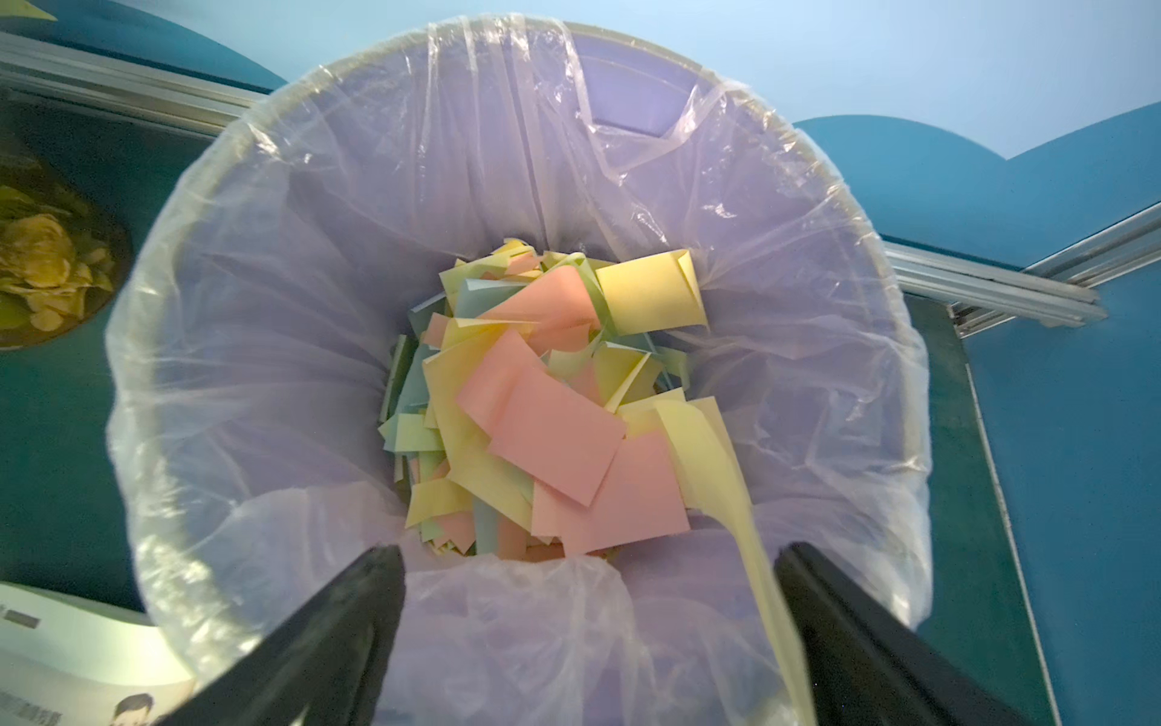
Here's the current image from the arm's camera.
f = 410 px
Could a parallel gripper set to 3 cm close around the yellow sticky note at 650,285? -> No
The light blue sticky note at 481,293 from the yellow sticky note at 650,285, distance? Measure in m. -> 0.107
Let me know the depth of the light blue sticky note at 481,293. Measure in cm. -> 24.5
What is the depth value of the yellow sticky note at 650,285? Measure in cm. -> 26.4
